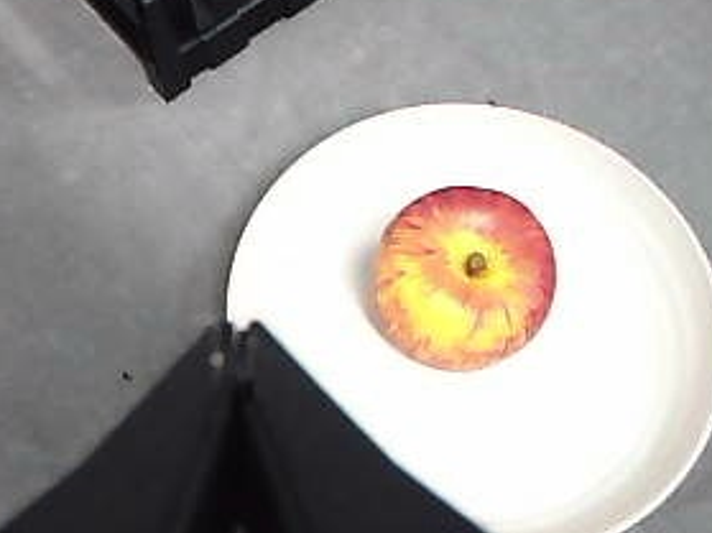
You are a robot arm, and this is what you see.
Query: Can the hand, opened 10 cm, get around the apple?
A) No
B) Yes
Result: B) Yes
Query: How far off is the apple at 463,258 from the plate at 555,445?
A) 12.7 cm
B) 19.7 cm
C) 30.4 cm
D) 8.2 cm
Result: D) 8.2 cm
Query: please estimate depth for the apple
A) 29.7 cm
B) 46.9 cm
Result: B) 46.9 cm
